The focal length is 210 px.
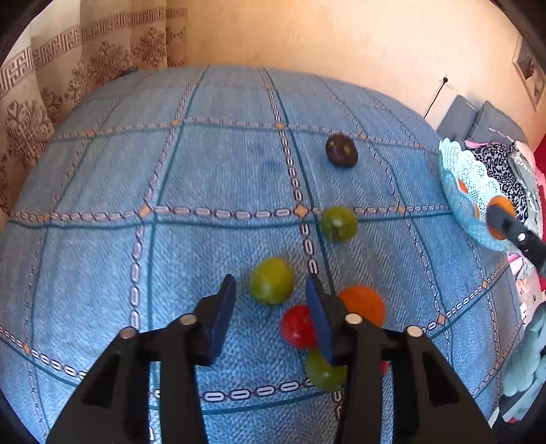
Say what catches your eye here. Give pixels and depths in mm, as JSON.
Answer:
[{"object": "yellow-green round fruit", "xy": [271, 281], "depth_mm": 120}, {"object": "green tomato-like fruit", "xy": [339, 223], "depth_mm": 151}, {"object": "dark brown round fruit", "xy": [341, 150], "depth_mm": 205}]

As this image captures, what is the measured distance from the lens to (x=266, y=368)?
11.0cm

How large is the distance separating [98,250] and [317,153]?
0.772 ft

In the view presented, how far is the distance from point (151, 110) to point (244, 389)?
12.45 inches

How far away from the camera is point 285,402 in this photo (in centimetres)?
9.8

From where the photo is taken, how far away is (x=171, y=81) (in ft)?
0.89

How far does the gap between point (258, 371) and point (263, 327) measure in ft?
0.10

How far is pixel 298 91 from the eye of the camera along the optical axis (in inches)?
12.41

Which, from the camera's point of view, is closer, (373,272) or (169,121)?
(373,272)

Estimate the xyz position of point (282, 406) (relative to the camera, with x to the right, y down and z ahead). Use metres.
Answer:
(0.008, 0.115, 0.096)

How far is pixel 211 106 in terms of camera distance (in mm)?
237

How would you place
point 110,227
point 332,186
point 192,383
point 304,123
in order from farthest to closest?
point 304,123
point 332,186
point 110,227
point 192,383

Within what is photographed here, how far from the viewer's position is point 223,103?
0.25 m

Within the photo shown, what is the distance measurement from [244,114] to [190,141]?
8.4 cm

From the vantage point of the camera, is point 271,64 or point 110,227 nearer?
point 110,227

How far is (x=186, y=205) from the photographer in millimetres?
156

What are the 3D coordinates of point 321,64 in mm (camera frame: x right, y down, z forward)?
(262, -828, 819)

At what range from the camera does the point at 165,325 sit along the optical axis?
0.356 ft
